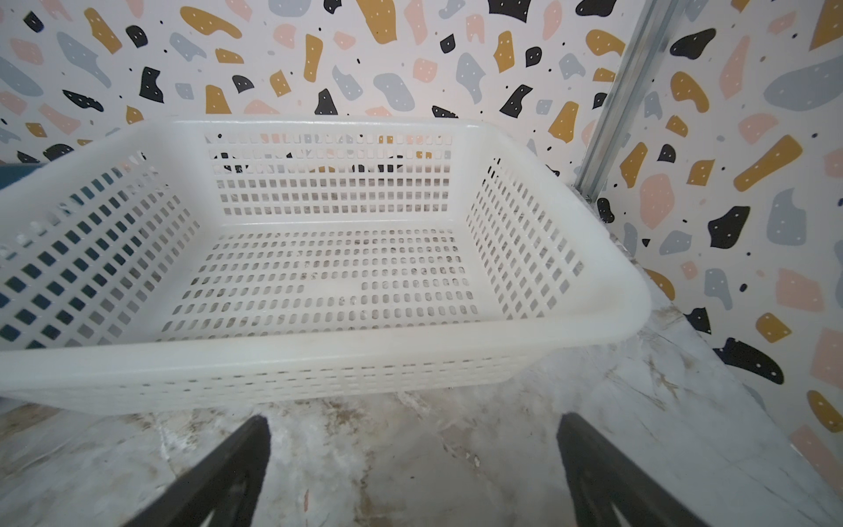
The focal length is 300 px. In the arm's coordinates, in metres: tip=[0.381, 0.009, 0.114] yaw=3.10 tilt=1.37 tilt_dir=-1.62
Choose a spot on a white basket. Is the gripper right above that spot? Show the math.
White basket: at (319, 360)
Going straight down, the gripper lands at: (406, 523)
Gap right in the image ≈ -0.037 m
Gap up in the image ≈ 0.019 m
Image right, in the arm's axes = (cos(yaw), sin(yaw)) = (cos(3.10), sin(3.10)) = (-0.999, 0.042)
Image up, in the arm's axes = (-sin(yaw), cos(yaw)) = (-0.042, -0.999)
Move = gap right × image right + gap up × image up = -0.037 × (-0.999, 0.042) + 0.019 × (-0.042, -0.999) = (0.036, -0.021) m
Goal = tip + move = (0.381, 0.009) + (0.036, -0.021) = (0.417, -0.012) m
Length of the move = √(0.036² + (-0.021)²) = 0.042 m
Lined up (within 0.02 m)? 0.042 ≥ 0.02, so no
